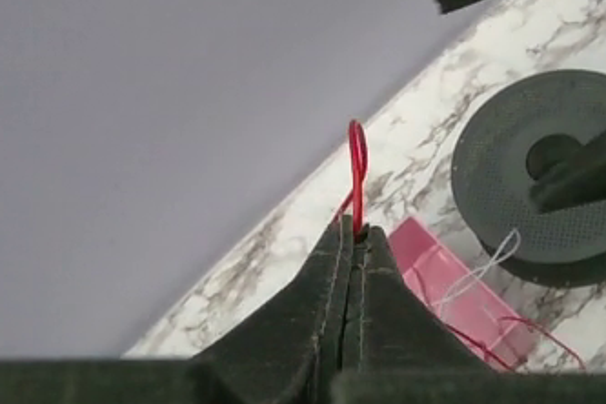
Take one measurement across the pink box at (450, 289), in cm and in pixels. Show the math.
Physical size ~ 16.4 cm
Edge pixels: (390, 233), (522, 358)
Size in pixels = sqrt((522 - 390)**2 + (358 - 233)**2) = 182 px
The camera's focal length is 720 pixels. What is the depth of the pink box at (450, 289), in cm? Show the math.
Depth = focal length * physical size / size in pixels = 720 * 16.4 / 182 = 64.9 cm
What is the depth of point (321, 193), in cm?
81.9
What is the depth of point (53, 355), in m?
0.77
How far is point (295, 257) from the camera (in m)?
0.79
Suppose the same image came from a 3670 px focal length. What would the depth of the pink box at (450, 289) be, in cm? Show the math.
Depth = focal length * physical size / size in pixels = 3670 * 16.4 / 182 = 330.7 cm
